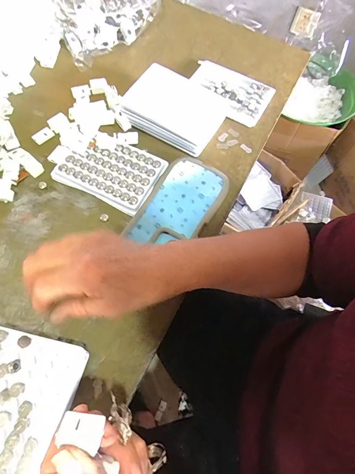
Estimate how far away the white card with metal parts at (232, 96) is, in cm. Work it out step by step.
Opposite edges: (192, 75), (265, 109)
Physical span ~ 13.1 cm
Span in pixels = sqrt((265 - 192)**2 + (109 - 75)**2) = 81 px
Focal length ~ 290 px
Depth = focal length * physical span / span in pixels = 290 * 13.1 / 81 = 46.9 cm
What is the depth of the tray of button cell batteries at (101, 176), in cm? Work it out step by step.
Opposite edges: (56, 147), (151, 191)
Physical span ~ 13.9 cm
Span in pixels = sqrt((151 - 56)**2 + (191 - 147)**2) = 105 px
Depth = focal length * physical span / span in pixels = 290 * 13.9 / 105 = 38.4 cm
